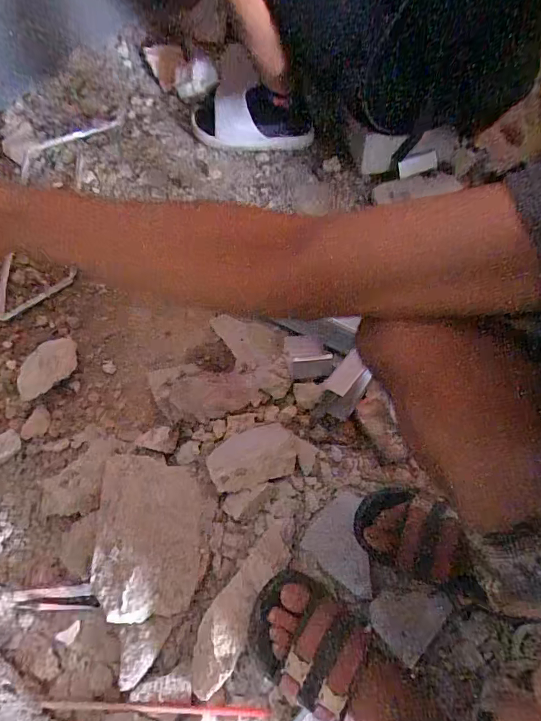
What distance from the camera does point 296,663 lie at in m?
0.433

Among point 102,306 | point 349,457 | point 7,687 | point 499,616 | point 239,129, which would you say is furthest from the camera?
point 239,129

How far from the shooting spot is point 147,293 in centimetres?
77.4

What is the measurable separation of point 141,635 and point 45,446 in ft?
0.988

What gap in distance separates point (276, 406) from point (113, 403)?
0.262 m

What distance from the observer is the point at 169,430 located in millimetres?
617

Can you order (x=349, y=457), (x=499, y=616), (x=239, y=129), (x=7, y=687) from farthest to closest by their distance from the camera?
(x=239, y=129)
(x=349, y=457)
(x=7, y=687)
(x=499, y=616)

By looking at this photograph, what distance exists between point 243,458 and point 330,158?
0.732 metres

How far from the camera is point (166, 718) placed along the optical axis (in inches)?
18.38

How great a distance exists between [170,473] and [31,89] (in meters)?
0.886

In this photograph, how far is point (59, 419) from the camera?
647 millimetres

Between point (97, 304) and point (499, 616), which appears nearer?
point (499, 616)

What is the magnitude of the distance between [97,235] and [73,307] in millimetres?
166

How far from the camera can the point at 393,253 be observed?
2.435 feet

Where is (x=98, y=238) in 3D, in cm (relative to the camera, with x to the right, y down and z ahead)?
(-33.8, -24.1, 82.0)

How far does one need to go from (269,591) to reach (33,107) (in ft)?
3.438

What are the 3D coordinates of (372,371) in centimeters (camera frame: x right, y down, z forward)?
(15.5, 1.7, 63.5)

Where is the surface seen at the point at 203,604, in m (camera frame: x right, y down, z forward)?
(-0.088, 0.316, 0.540)

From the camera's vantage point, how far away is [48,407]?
2.154 feet

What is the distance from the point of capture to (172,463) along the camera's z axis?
591 millimetres

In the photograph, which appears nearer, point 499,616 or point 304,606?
point 499,616

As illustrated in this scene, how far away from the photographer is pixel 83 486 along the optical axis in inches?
21.74

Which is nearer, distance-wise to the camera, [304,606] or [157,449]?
[304,606]
